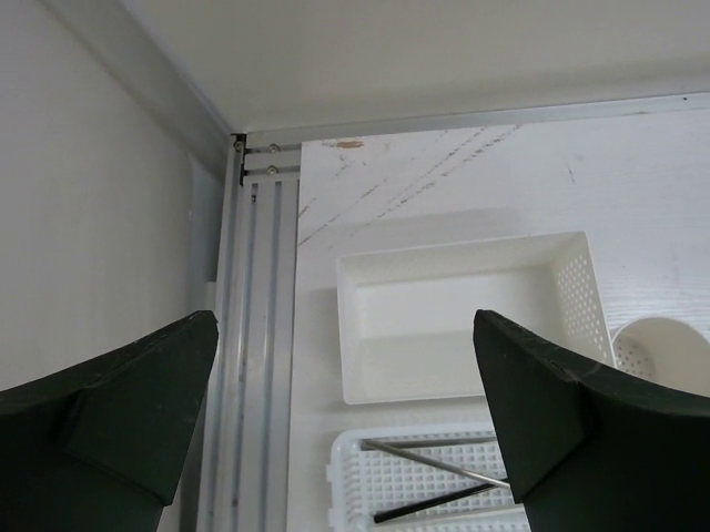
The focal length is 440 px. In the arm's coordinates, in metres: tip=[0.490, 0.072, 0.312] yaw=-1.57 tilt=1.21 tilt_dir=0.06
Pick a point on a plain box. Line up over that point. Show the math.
Plain box: at (407, 302)
Where the gripper would land: (396, 381)
Error right in the image: about 0.014 m
Error up in the image: about 0.077 m
Image right, in the arm's axes = (cos(yaw), sin(yaw)) = (cos(-1.57), sin(-1.57)) = (0.001, -1.000)
Image up, in the arm's axes = (-sin(yaw), cos(yaw)) = (1.000, 0.001)
Move = error right * image right + error up * image up = 0.014 * (0.001, -1.000) + 0.077 * (1.000, 0.001) = (0.077, -0.014) m
New position = tip + move = (0.490, 0.072) + (0.077, -0.014) = (0.567, 0.058) m
Length of the move = sqrt(0.077^2 + (-0.014)^2) = 0.078 m
Lined up already (within 0.02 m)? 0.078 >= 0.02, so no
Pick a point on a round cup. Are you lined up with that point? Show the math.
Round cup: at (659, 349)
Where the gripper would land: (396, 381)
Error right in the image: about 0.231 m
Error up in the image: about 0.021 m
Image right, in the arm's axes = (cos(yaw), sin(yaw)) = (cos(-1.57), sin(-1.57)) = (0.001, -1.000)
Image up, in the arm's axes = (-sin(yaw), cos(yaw)) = (1.000, 0.001)
Move = error right * image right + error up * image up = 0.231 * (0.001, -1.000) + 0.021 * (1.000, 0.001) = (0.021, -0.231) m
New position = tip + move = (0.490, 0.072) + (0.021, -0.231) = (0.511, -0.159) m
Length of the move = sqrt(0.021^2 + (-0.231)^2) = 0.232 m
Lined up (within 0.02 m)? 0.232 >= 0.02, so no
